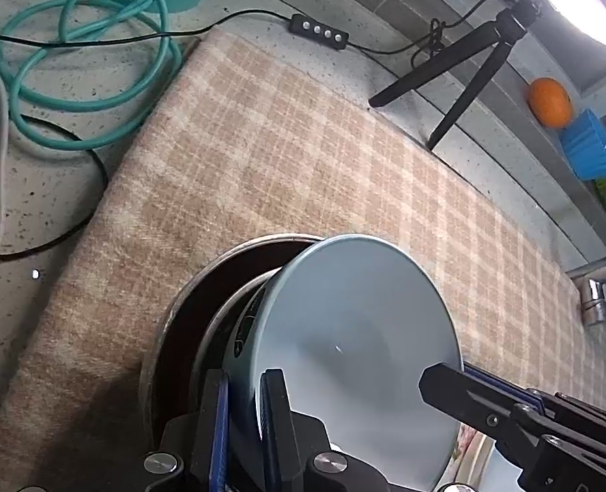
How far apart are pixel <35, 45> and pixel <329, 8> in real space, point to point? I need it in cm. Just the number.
32.2
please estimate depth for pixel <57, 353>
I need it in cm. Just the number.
16.9
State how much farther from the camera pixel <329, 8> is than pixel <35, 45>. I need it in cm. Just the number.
19.8
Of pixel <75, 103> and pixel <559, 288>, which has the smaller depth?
pixel <75, 103>
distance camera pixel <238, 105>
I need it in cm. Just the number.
28.7
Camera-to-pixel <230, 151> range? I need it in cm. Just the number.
26.8
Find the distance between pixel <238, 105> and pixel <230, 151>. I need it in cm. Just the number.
4.3
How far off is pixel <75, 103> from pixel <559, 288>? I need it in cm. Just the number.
57.2
